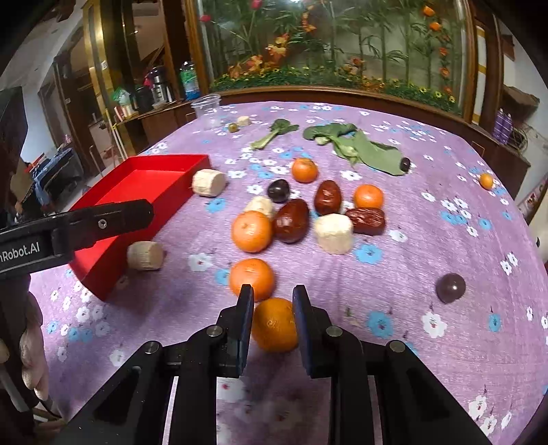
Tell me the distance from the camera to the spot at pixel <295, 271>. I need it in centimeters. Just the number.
17.2
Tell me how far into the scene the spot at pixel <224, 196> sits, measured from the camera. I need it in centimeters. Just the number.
25.5
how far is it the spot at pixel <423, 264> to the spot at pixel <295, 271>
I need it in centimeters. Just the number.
12.5
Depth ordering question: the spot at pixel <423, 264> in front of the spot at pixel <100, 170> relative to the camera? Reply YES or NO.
YES.
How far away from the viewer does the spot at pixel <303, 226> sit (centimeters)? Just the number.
18.2
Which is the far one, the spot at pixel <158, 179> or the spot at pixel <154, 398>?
spot at pixel <158, 179>
